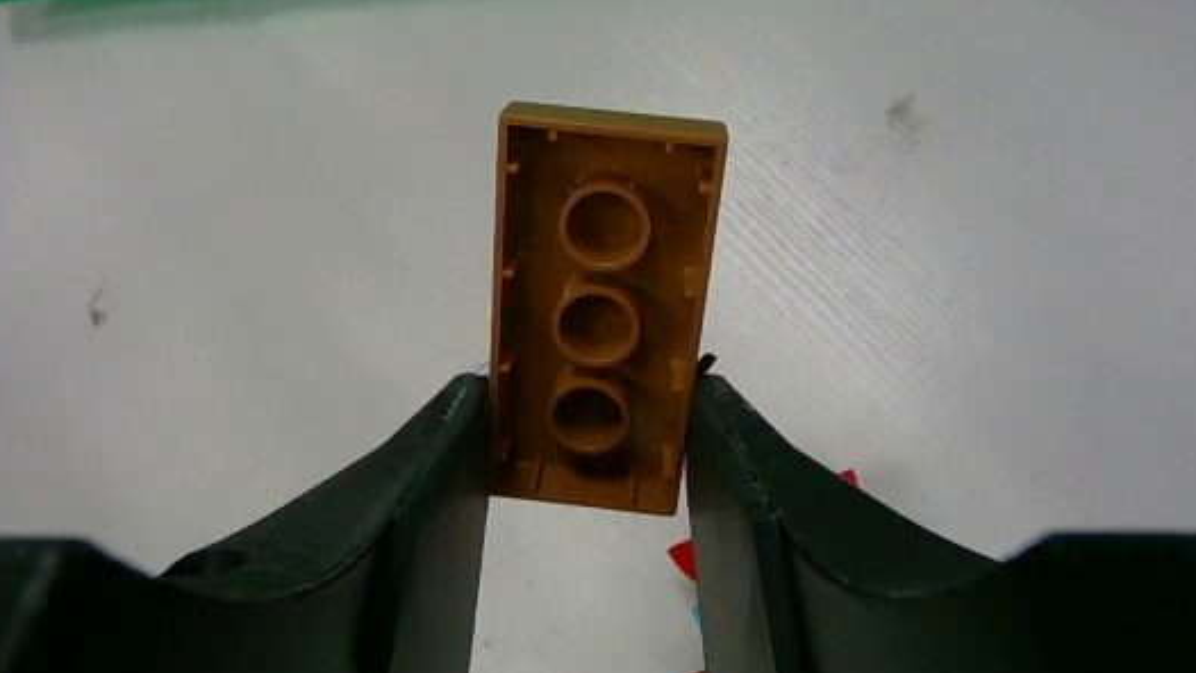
Am I right that the brown lego located at (605, 192) is wider than 1cm?
(1) Yes (2) No
=> 1
